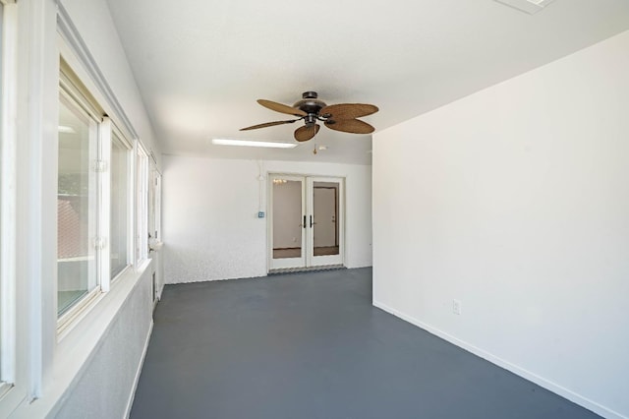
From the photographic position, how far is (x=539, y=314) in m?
2.40

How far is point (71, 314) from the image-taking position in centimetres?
140

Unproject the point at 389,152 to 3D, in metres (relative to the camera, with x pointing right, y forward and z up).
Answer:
(0.96, 4.09, 0.72)

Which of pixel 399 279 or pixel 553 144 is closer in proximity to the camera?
pixel 553 144

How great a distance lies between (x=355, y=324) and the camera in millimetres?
3709

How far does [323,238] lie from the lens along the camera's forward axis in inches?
282

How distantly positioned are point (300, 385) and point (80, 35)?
8.04ft

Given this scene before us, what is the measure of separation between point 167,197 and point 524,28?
554cm

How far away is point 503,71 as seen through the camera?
245cm

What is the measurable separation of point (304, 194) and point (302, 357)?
14.0 feet

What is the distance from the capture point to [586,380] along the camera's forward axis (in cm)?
212

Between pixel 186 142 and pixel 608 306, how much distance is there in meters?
4.94

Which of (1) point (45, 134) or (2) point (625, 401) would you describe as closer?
(1) point (45, 134)

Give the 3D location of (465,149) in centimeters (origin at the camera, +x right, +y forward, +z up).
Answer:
(143, 302, 56)

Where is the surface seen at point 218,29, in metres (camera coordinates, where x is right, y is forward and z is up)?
(-0.56, 1.86, 1.05)

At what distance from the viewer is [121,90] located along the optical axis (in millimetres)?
1962

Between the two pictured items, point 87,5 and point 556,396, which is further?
point 556,396

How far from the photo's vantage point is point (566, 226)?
224 centimetres

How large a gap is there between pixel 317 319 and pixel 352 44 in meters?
3.03

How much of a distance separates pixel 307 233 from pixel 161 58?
16.2ft

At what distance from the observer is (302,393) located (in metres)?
2.30

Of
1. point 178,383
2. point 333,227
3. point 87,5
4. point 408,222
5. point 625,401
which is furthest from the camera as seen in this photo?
point 333,227

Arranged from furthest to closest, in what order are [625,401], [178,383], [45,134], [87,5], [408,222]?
[408,222] → [178,383] → [625,401] → [87,5] → [45,134]
